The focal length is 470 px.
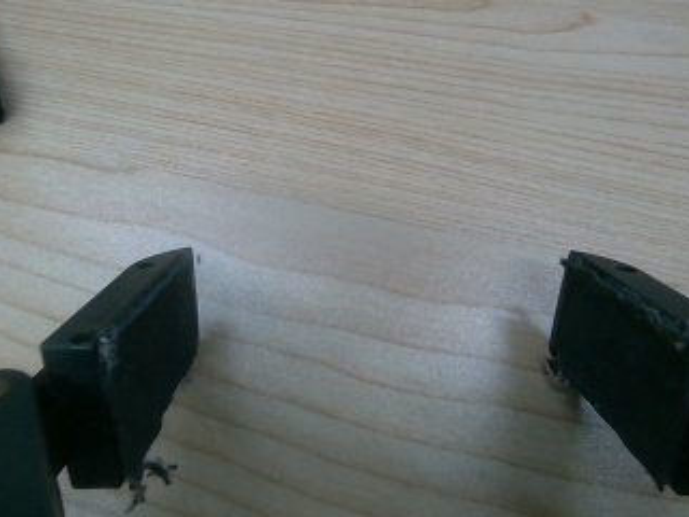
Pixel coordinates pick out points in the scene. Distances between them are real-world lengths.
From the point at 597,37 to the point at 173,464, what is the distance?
0.17 meters

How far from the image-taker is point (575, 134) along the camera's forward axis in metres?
0.13

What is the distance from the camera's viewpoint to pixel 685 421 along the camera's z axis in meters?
0.06

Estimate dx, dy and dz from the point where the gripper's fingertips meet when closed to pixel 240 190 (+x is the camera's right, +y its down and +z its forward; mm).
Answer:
(-32, -24, 10)

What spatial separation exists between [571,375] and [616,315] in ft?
0.08

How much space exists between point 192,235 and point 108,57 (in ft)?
0.25

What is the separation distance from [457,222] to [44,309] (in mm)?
101

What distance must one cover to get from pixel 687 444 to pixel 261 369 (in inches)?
2.88

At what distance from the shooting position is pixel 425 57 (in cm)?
14.8

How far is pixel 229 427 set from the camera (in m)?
0.09

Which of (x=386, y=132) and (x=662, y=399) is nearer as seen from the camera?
(x=662, y=399)

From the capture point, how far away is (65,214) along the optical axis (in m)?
0.12

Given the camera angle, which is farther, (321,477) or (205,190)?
(205,190)

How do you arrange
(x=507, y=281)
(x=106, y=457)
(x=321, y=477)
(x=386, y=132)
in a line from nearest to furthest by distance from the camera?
(x=106, y=457), (x=321, y=477), (x=507, y=281), (x=386, y=132)

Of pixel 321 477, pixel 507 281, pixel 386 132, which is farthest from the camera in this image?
pixel 386 132

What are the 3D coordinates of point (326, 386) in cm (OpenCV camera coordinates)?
(-0.4, 2.7, 9.9)

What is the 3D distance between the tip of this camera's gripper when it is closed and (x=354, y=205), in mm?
22

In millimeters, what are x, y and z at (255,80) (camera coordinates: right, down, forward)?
(-27, -54, 141)

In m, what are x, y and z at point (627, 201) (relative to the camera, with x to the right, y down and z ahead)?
(0.073, -0.015, 0.123)

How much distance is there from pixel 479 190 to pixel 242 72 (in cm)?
8.0

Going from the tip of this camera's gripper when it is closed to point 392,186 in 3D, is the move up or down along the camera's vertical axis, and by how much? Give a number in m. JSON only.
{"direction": "up", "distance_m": 0.025}

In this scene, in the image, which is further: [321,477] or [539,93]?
[539,93]

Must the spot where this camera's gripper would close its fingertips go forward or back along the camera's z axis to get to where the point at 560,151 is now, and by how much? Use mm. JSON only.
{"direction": "forward", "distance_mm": 18}

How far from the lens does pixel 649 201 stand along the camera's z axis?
12.3 cm

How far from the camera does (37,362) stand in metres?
0.10

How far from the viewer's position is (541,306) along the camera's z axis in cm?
10.9

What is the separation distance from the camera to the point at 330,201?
0.397 feet
